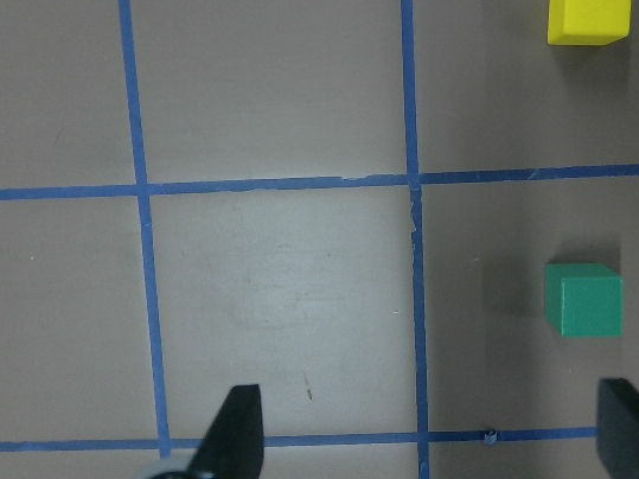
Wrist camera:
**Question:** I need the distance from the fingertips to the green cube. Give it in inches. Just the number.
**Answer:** 12.6

